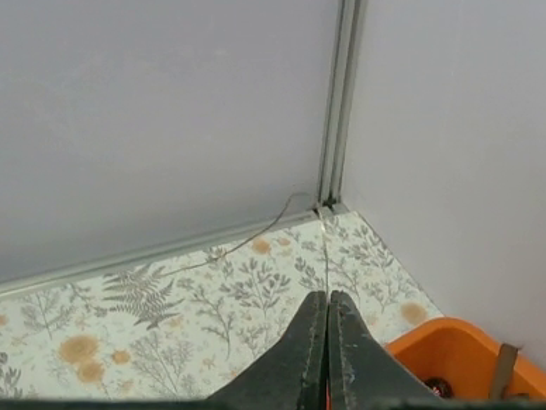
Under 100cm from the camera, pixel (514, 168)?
Yes.
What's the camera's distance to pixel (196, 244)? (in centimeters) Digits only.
88.2
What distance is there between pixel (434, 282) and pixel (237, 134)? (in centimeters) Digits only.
37.1
